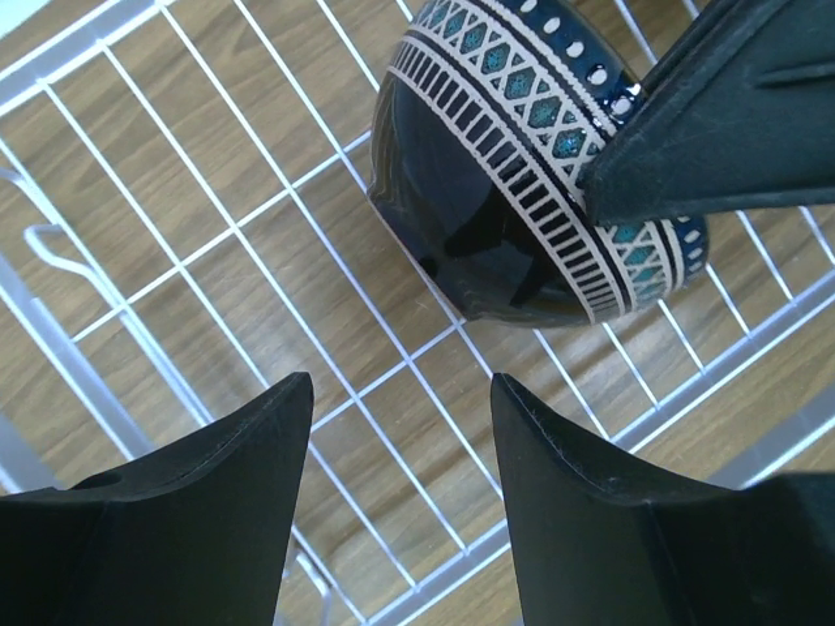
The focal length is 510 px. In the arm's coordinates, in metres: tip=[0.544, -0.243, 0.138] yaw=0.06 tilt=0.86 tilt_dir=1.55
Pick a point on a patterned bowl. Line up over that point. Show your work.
Patterned bowl: at (505, 94)
Spot straight below the gripper: (388, 353)
Gap right in the image: about 0.021 m
Gap up in the image: about 0.067 m
Image right, in the arm's axes = (cos(yaw), sin(yaw)) = (cos(0.06), sin(0.06)) = (0.998, 0.060)
Image up, in the arm's axes = (-sin(yaw), cos(yaw)) = (-0.060, 0.998)
Move = gap right * image right + gap up * image up = 0.021 * (0.998, 0.060) + 0.067 * (-0.060, 0.998) = (0.017, 0.068) m
New position = tip + move = (0.544, -0.243) + (0.017, 0.068) = (0.561, -0.175) m
Distance to move = sqrt(0.017^2 + 0.068^2) = 0.070 m
Lined up before the move (within 0.02 m)? 0.070 >= 0.02, so no
